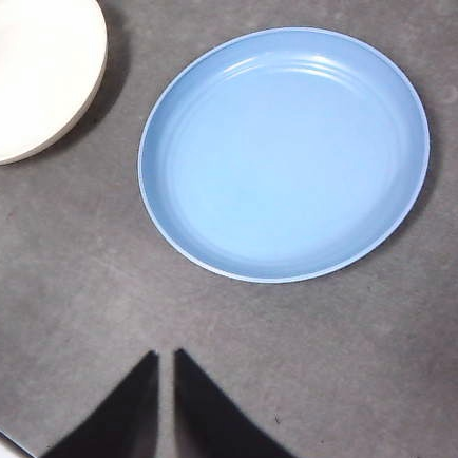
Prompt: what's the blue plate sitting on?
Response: a grey surface

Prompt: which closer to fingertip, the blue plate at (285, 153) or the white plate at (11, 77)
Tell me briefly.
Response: Nearer: the blue plate

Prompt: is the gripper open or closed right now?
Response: nearly closed, with a small gap

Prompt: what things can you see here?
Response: a blue plate, a round white object, dark gripper fingers

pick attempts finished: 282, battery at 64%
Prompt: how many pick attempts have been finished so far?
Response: 282 pick attempts have been finished.

